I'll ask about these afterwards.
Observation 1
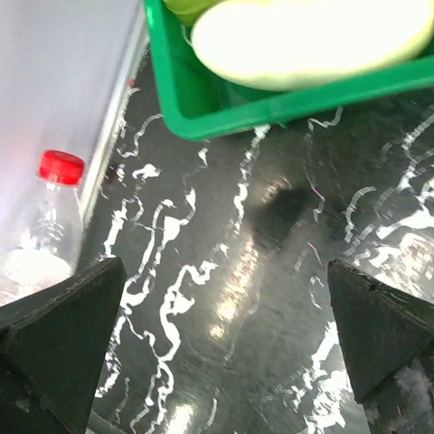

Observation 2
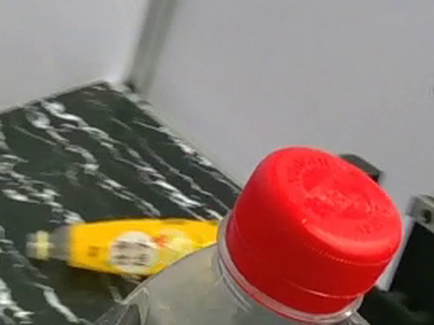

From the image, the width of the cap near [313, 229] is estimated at 3 centimeters.
